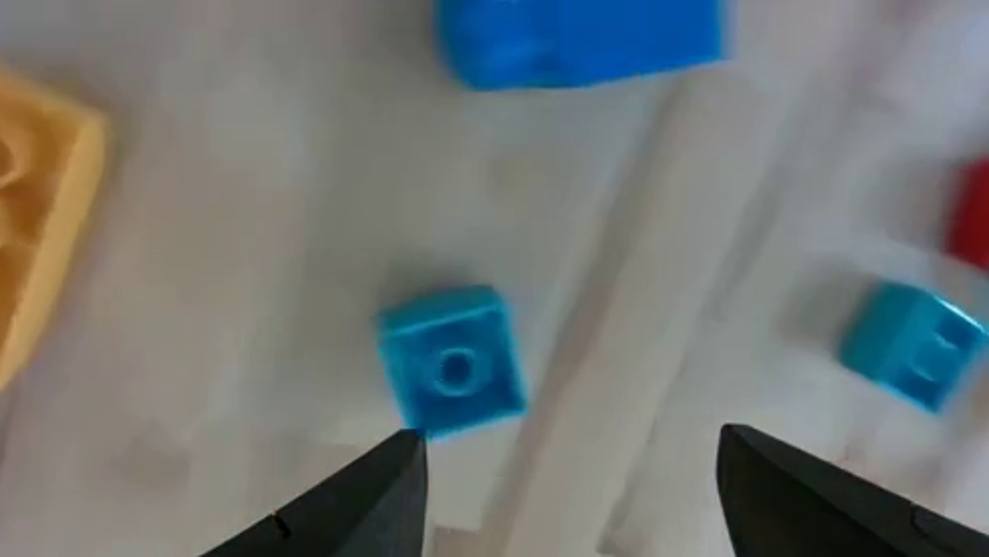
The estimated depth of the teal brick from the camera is seven inches.
